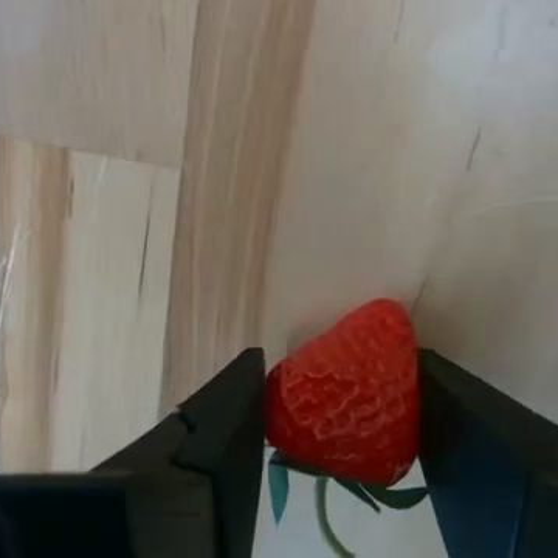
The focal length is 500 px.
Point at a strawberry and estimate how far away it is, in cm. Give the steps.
Location: (343, 396)
Endpoints: (342, 318), (342, 478)
Size in pixels = 478 - 318 = 160 px
Real size ~ 3.0 cm
Distance from the camera = focal length * real size / size in pixels = 500 * 3.0 / 160 = 9.4 cm
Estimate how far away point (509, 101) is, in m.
0.09
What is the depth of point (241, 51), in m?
0.10
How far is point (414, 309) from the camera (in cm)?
10.8
